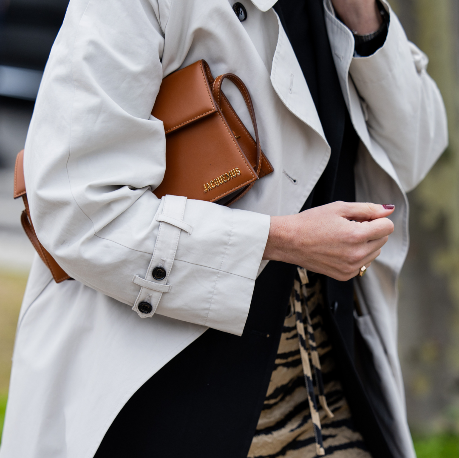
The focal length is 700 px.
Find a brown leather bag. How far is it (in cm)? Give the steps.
Location: (190, 147)
Endpoints: (26, 233), (252, 112)
Size in the image = sqrt((252 - 26)^2 + (233 - 112)^2) = 256 px
True size: about 26.5 cm
Depth = focal length * true size / size in the image = 700 * 26.5 / 256 = 72.5 cm
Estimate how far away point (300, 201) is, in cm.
77.7
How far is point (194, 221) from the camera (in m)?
0.691
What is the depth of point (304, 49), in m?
0.834
